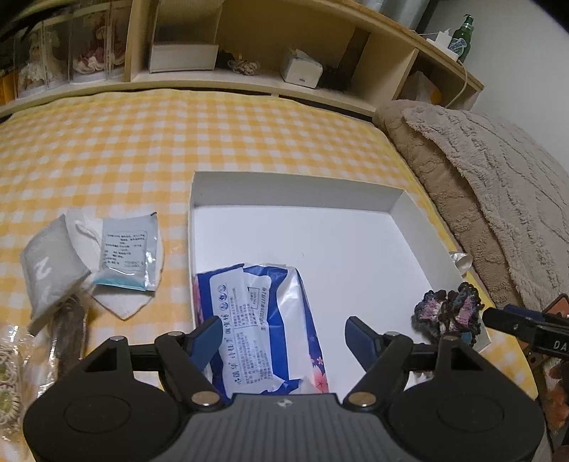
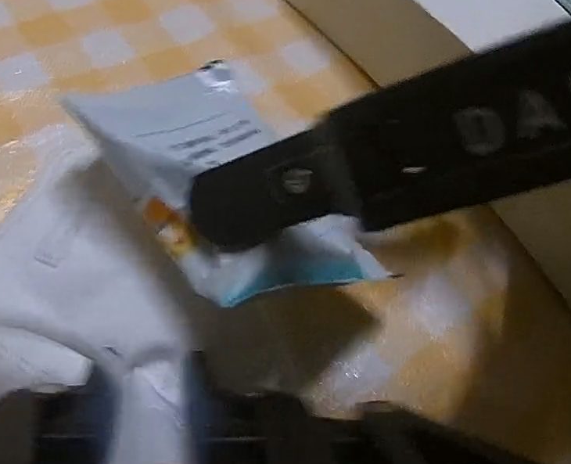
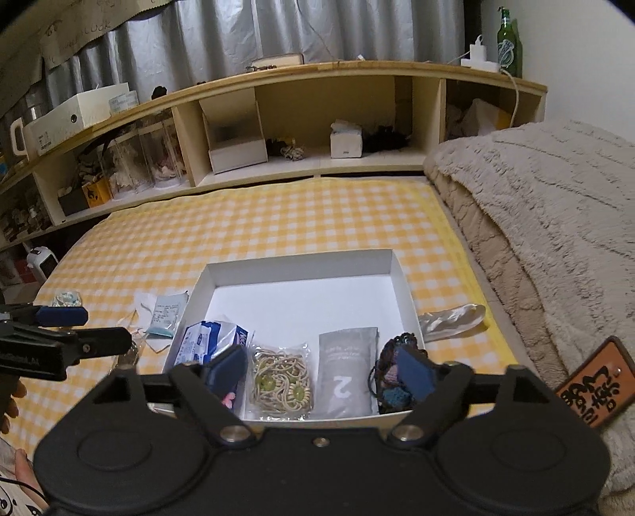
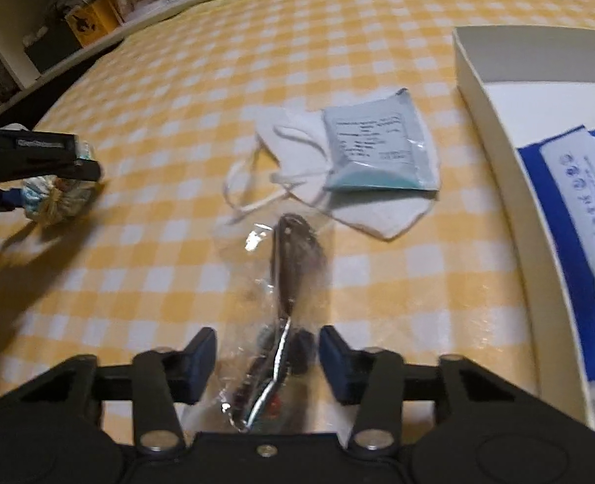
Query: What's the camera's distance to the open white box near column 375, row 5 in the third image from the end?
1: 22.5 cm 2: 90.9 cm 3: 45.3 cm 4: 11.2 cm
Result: 1: 22.5 cm
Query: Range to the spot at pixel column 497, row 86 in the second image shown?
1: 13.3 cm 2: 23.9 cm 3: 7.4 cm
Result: 3: 7.4 cm
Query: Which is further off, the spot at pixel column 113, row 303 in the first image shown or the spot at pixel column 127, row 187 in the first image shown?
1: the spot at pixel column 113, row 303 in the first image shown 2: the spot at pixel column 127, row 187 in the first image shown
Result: 2: the spot at pixel column 127, row 187 in the first image shown
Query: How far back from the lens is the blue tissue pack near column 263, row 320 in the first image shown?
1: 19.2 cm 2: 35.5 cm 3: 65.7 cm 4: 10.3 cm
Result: 1: 19.2 cm
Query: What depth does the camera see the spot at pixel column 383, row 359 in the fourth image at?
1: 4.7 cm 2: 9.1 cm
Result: 2: 9.1 cm
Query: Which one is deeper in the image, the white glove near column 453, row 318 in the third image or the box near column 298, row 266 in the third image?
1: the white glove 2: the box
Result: 2: the box
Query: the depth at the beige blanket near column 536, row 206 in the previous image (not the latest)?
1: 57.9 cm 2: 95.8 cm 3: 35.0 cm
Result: 3: 35.0 cm
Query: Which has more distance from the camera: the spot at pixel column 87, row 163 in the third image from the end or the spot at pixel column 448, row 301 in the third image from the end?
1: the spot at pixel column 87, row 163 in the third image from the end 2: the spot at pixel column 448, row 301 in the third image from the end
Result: 2: the spot at pixel column 448, row 301 in the third image from the end
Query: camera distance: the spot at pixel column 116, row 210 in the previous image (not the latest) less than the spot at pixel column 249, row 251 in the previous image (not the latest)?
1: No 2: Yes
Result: 1: No
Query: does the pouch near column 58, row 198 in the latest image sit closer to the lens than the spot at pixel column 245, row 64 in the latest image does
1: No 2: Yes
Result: 2: Yes
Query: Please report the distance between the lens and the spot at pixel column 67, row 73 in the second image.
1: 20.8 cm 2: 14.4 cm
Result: 1: 20.8 cm
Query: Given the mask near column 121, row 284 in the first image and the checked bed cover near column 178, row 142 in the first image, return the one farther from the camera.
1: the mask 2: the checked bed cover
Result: 2: the checked bed cover
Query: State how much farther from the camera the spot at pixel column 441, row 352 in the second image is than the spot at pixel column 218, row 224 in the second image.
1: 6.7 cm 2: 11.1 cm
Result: 1: 6.7 cm
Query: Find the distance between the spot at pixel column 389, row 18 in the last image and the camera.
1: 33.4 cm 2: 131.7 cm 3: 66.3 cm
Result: 1: 33.4 cm
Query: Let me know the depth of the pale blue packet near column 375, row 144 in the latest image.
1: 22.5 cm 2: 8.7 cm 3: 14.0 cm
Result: 1: 22.5 cm
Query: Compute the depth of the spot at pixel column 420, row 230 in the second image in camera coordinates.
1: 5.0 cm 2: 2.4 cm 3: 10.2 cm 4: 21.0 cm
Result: 4: 21.0 cm
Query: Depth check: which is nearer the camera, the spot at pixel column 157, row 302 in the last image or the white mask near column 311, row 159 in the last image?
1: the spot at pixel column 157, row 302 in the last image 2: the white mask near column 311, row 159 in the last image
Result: 1: the spot at pixel column 157, row 302 in the last image
